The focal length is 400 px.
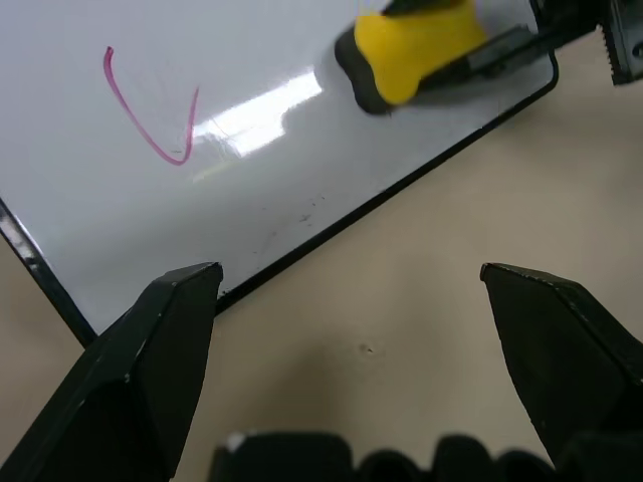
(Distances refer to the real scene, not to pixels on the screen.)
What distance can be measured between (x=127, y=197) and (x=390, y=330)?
9.9cm

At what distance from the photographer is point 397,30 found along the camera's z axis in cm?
15.4

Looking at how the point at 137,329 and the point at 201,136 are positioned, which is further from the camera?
the point at 201,136

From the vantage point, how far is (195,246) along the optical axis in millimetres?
132

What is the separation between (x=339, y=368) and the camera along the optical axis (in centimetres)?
13.4

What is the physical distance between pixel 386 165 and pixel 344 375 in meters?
0.09

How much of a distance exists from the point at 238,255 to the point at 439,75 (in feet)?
0.36

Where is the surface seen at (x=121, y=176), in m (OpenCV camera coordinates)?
(-0.062, -0.021, 0.123)

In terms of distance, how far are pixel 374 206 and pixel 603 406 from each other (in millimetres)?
113

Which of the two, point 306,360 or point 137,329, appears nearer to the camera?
point 137,329

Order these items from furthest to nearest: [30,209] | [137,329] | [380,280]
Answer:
[380,280], [30,209], [137,329]

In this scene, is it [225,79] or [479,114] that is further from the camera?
[479,114]

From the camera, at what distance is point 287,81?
150 mm

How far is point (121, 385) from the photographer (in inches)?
2.27

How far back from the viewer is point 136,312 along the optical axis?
6.8cm

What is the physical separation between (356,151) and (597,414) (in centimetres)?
12.2

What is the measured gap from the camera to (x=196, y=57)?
0.14m

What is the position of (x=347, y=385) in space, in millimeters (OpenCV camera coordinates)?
(9, 48, 132)

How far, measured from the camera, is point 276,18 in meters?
0.15

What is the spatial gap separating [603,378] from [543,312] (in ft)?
0.06

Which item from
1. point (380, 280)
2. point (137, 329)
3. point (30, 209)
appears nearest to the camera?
point (137, 329)

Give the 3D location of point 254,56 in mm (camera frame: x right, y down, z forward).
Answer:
(-24, -68, 145)

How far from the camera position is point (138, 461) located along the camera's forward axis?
0.06m
